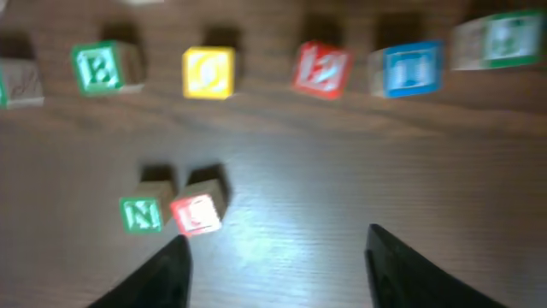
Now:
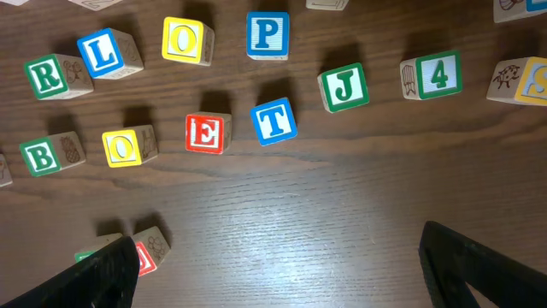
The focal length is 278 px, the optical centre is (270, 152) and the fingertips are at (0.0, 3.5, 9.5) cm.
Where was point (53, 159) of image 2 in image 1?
[113, 74]
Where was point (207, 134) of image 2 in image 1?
[322, 72]
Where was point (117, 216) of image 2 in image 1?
[170, 161]
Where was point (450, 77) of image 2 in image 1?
out of view
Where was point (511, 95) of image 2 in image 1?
out of view
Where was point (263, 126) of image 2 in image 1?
[393, 73]
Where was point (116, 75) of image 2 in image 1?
out of view
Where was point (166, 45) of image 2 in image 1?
out of view
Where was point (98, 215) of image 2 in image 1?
[147, 157]
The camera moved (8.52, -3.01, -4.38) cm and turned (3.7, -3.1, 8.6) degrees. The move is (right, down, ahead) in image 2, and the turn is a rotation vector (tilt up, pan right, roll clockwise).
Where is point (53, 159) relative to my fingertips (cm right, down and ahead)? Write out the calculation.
Same point in image 1: (113, 74)
Lens distortion: small
Without the rotation = (113, 74) rotated by (-3.7, 3.1, -8.6) degrees = (126, 117)
Parallax in x = 126 - 53 = 73 px
Pixels from centre = 126 - 270 = -144 px
Depth = (focal length × move right - pixels from centre × move ahead) / parallax = (278 × 8.52 - (-144) × (-4.38)) / 73 = (2368.56 - 630.72) / 73 = 1737.84 / 73 = 23.8 cm
Right of the camera ≈ -18.8 cm
Down from the camera ≈ 0.6 cm
From the fingertips = (right, down, depth) - fingertips = (-18.8, 0.6, 23.8) - (0.0, 3.5, 9.5) = (-18.8, -2.9, 14.3) cm
If I closed now, would that point be between the fingertips? no
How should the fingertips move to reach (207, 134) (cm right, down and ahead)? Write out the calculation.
Same point in image 1: (322, 72)
Lens distortion: small
Without the rotation = (322, 72) rotated by (-3.7, 3.1, -8.6) degrees = (325, 82)
Parallax in x = 325 - 207 = 118 px
Pixels from centre = 325 - 270 = 55 px
Depth = (focal length × move right - pixels from centre × move ahead) / parallax = (278 × 8.52 - 55 × (-4.38)) / 118 = (2368.56 - (-240.9)) / 118 = 2609.46 / 118 = 22.1 cm
Right of the camera = (x - centre x) × depth / focal length = (207 - 270) × 22.1 / 278 = -5.0 cm
Down from the camera = (y - centre y) × depth / focal length = (134 - 152) × 22.1 / 278 = -1.4 cm
From the fingertips = (right, down, depth) - fingertips = (-5.0, -1.4, 22.1) - (0.0, 3.5, 9.5) = (-5.0, -4.9, 12.6) cm
If I closed now, would that point be between the fingertips? no
